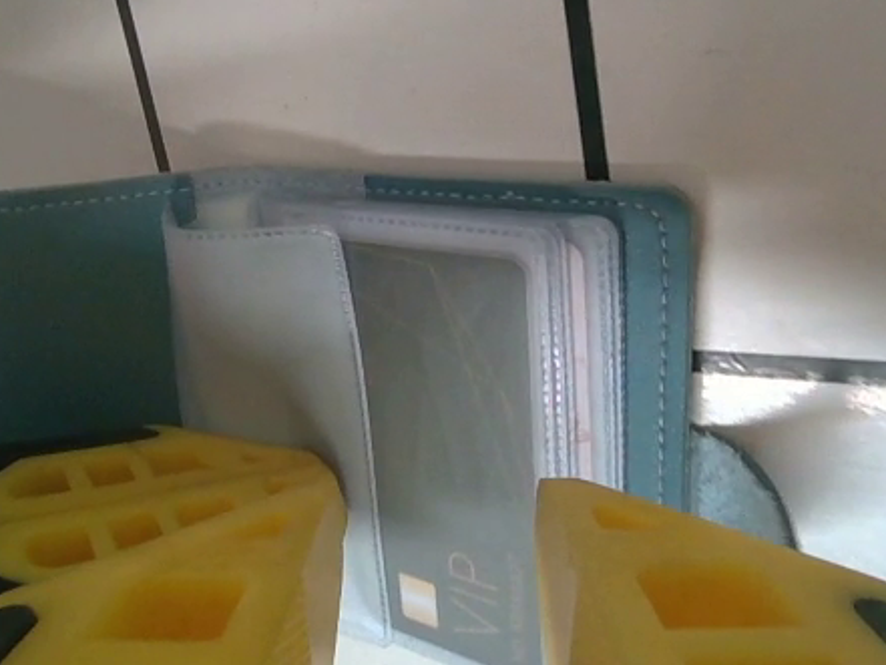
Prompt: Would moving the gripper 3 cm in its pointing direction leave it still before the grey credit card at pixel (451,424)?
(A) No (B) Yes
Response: B

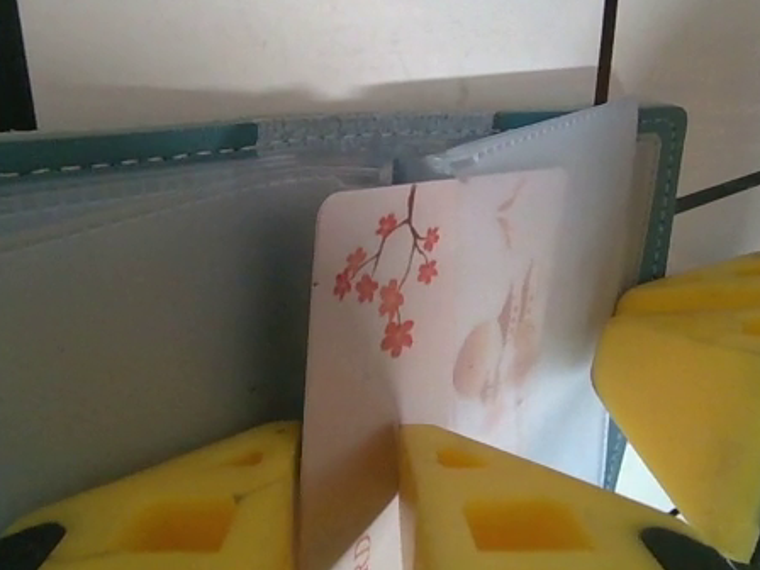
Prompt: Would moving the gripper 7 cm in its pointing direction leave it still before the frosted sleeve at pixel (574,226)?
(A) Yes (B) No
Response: B

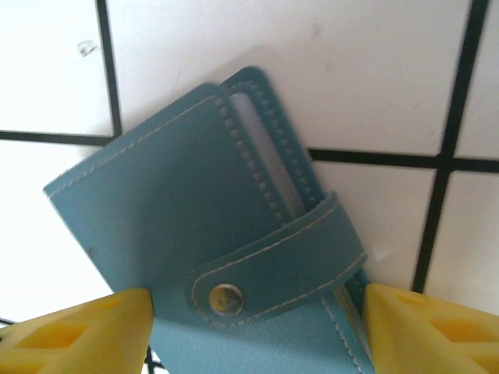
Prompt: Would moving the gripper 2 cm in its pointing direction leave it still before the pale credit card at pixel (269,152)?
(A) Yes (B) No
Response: B

